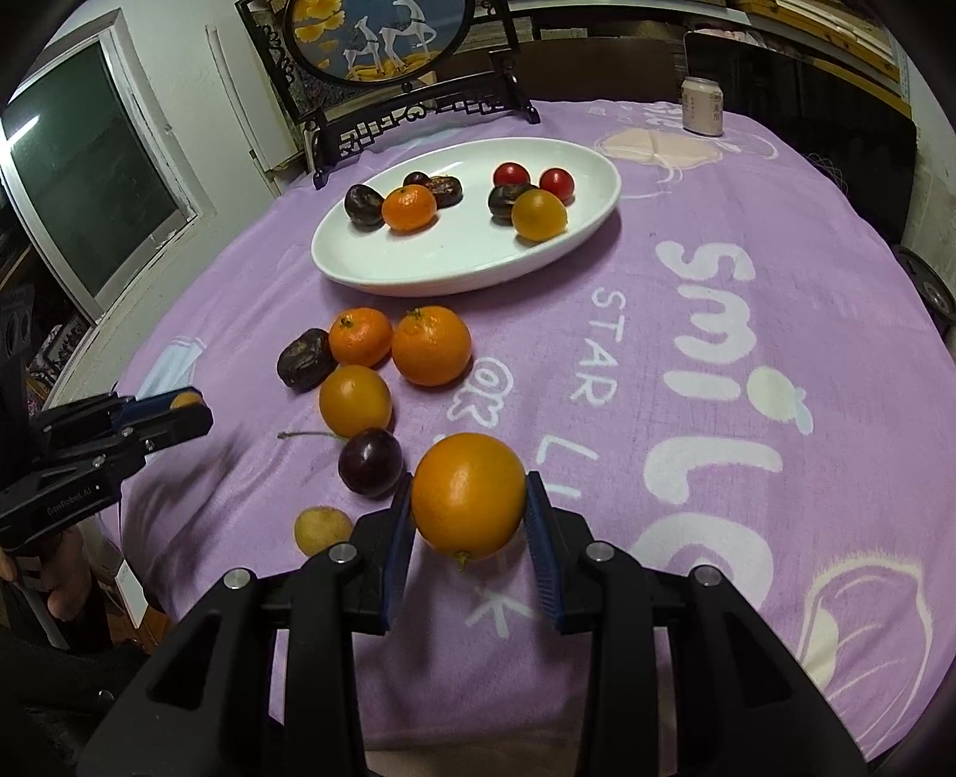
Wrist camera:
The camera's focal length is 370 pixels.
Looking at this image, is the tangerine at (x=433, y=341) narrow enough for a gripper whose fingers open to 2 cm? -> no
As the frame is displayed, does the purple cloth at (x=728, y=381) sit down or up from the white plate at (x=466, y=252)? -> down
Which way along the image's horizontal axis does the purple cloth at (x=728, y=381) need to go to meet the red cherry tomato at (x=555, y=179)? Reply with left or right. -> left
which way does the tangerine need to move to get to the purple cloth at (x=728, y=381)? left or right? -> right
Which way must the white plate at (x=466, y=252) move to reach the purple cloth at (x=728, y=381), left or right? -> right
I need the image direction: is the red cherry tomato at (x=555, y=179) up or down from the tangerine in this shot? -> up
is the red cherry tomato at (x=555, y=179) farther from the camera than the purple cloth at (x=728, y=381) or closer? one word please -> farther
With the white plate at (x=466, y=252) as the destination, does the tangerine travel closer to the camera or farther from the camera? -> farther
